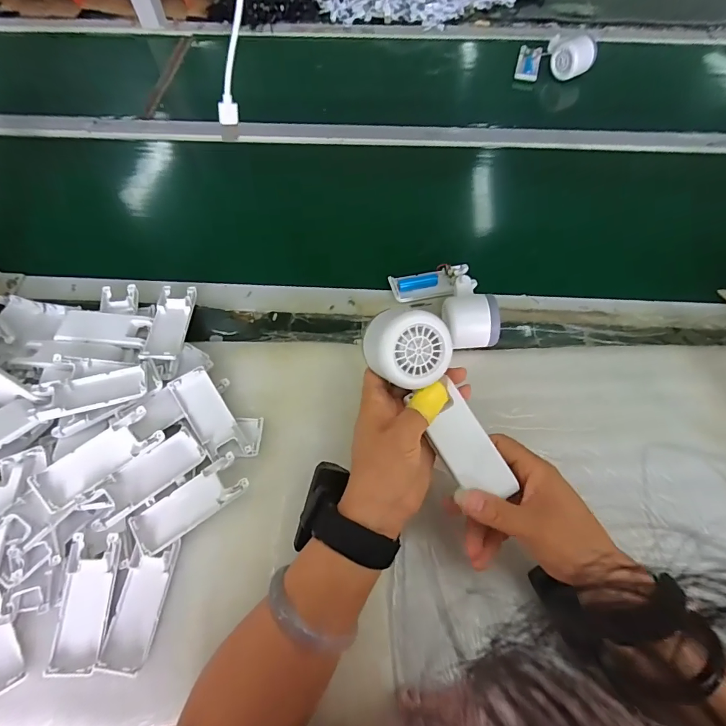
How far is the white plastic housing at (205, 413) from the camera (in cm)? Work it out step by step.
Edges: (193, 370), (245, 456)
Real span ≈ 10.1 cm
Span in the image = √((245 - 193)² + (456 - 370)²) = 100 px
Focal length ≈ 410 px
Depth = focal length × real span / span in the image = 410 × 10.1 / 100 = 41.4 cm
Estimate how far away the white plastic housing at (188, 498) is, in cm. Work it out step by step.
Edges: (140, 547), (245, 478)
Real span ≈ 11.5 cm
Span in the image = √((245 - 140)² + (547 - 478)²) = 126 px
Depth = focal length × real span / span in the image = 410 × 11.5 / 126 = 37.4 cm
